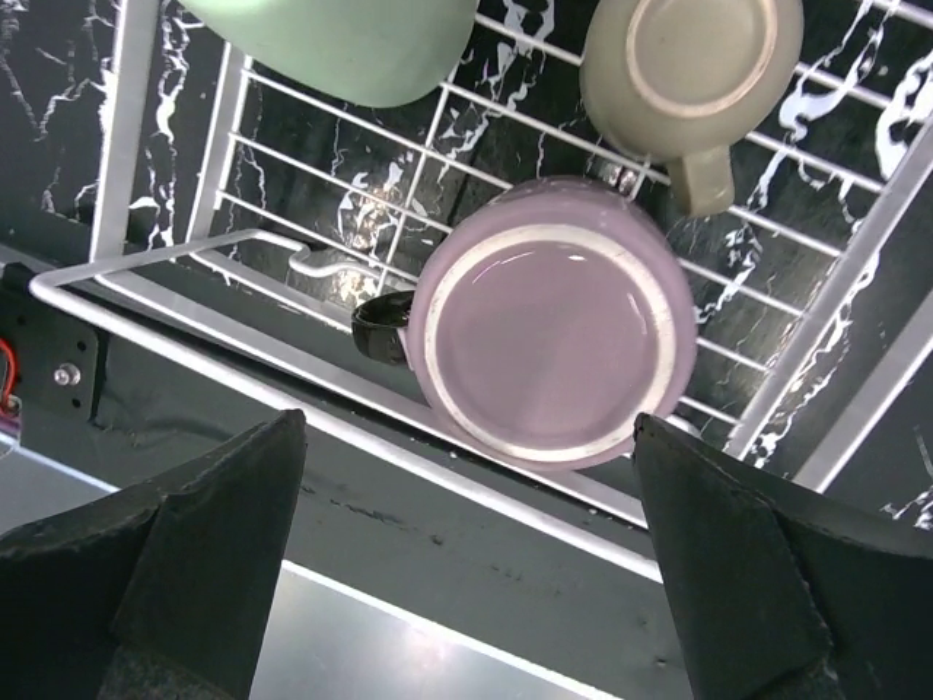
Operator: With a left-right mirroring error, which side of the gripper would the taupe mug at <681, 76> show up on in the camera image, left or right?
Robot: Left.
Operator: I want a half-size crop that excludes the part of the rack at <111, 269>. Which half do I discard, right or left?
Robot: Left.
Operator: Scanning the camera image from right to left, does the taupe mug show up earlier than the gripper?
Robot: Yes.
